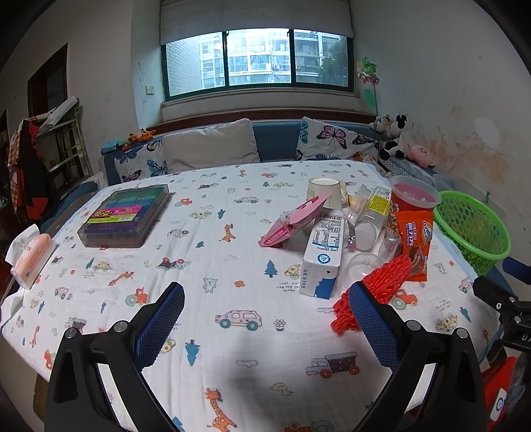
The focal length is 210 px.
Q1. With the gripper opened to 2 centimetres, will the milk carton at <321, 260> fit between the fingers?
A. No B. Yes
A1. A

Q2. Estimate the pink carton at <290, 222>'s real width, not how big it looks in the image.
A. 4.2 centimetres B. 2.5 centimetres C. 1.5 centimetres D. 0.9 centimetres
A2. B

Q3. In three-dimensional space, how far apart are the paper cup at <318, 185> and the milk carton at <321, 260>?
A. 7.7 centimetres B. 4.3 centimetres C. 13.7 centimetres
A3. C

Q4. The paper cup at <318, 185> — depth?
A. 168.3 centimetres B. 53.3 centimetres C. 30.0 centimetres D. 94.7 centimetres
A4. C

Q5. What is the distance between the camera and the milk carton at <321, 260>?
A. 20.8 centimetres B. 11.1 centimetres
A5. A

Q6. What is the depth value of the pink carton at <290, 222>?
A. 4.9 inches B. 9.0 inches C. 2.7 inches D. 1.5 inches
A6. B

